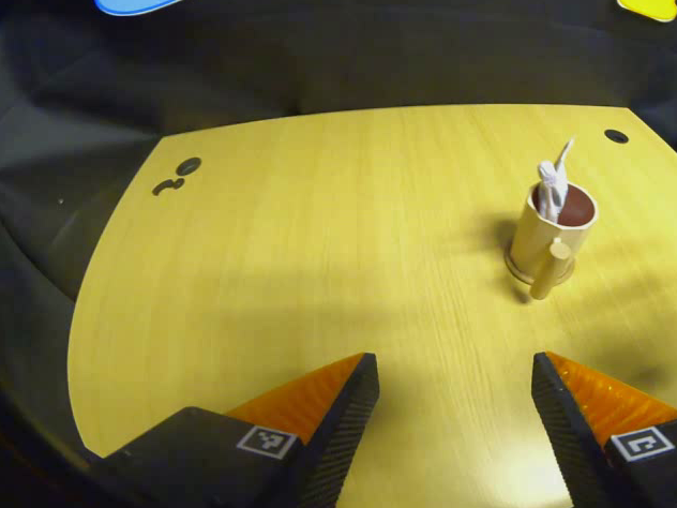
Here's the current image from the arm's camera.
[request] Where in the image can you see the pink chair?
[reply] Not in the image.
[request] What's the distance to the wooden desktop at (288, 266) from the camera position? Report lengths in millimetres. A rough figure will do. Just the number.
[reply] 429
